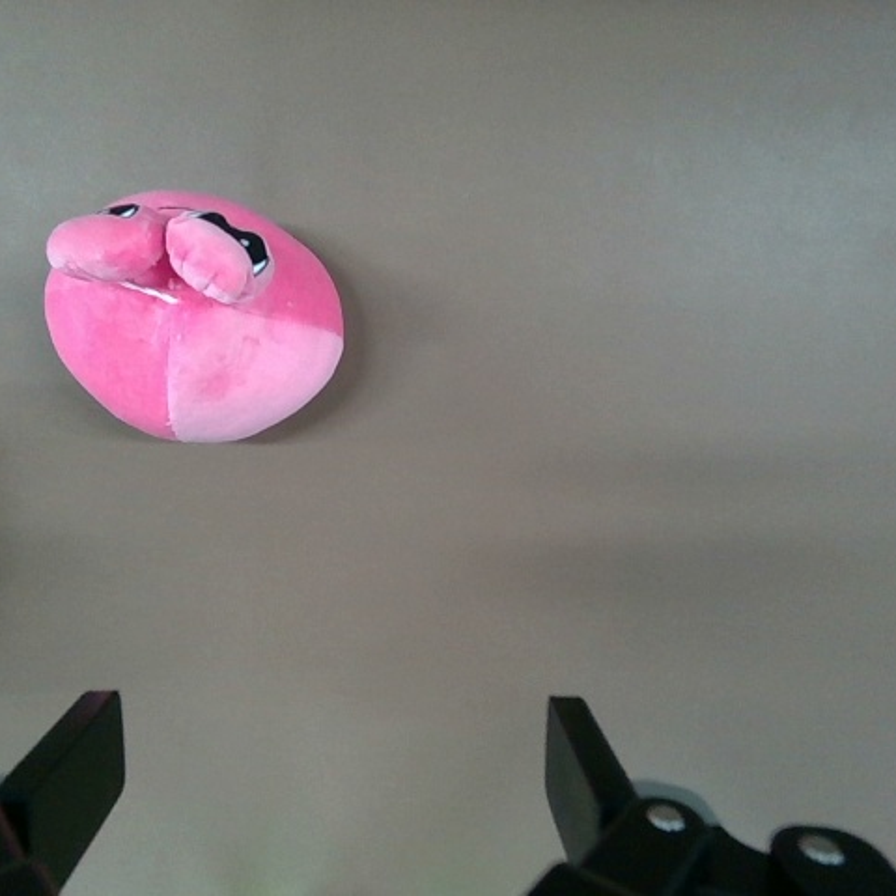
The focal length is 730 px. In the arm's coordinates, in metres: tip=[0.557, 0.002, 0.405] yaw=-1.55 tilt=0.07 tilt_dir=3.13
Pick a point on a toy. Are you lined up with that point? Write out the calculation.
Toy: pixel (193, 316)
Spot straight below the gripper: (372, 430)
Error right in the picture ≈ -0.096 m
Error up in the picture ≈ 0.088 m
Picture right, in the arm's axes = (cos(yaw), sin(yaw)) = (cos(-1.55), sin(-1.55)) = (0.021, -1.000)
Picture up, in the arm's axes = (-sin(yaw), cos(yaw)) = (1.000, 0.021)
Move = error right · picture right + error up · picture up = -0.096 · (0.021, -1.000) + 0.088 · (1.000, 0.021) = (0.086, 0.098) m
Target = tip + move = (0.557, 0.002) + (0.086, 0.098) = (0.643, 0.100) m
Distance to move = √(0.086² + 0.098²) = 0.130 m
Lined up (within 0.02 m)? 0.130 ≥ 0.02, so no
